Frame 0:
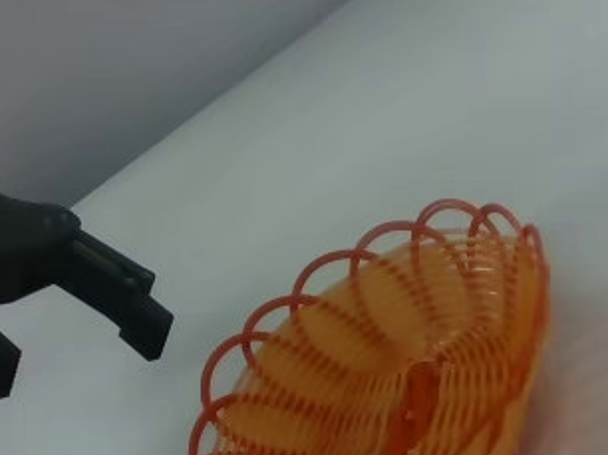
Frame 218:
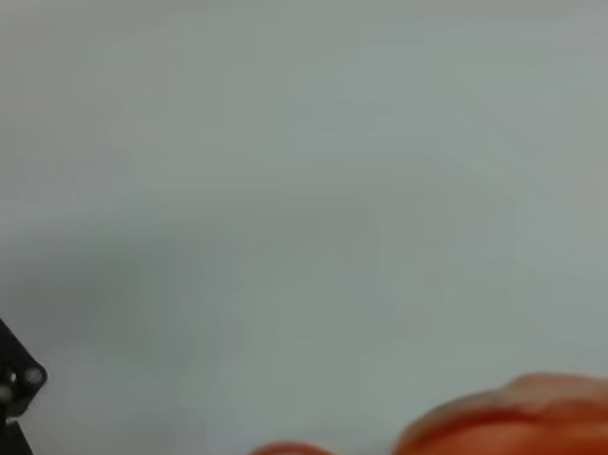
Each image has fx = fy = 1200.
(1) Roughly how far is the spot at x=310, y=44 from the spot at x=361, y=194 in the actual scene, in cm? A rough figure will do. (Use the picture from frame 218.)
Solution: 11 cm.
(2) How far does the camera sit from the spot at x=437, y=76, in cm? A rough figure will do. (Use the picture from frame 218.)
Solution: 56 cm.
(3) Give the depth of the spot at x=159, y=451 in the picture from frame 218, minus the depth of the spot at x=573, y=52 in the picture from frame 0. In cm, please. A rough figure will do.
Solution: -24 cm.
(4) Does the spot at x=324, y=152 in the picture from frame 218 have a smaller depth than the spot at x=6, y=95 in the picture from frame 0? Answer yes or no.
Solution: Yes.
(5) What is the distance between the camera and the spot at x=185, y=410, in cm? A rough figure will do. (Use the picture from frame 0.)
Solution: 54 cm.
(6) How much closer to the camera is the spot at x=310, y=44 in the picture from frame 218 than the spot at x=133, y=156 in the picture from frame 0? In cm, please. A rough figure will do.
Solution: 32 cm.
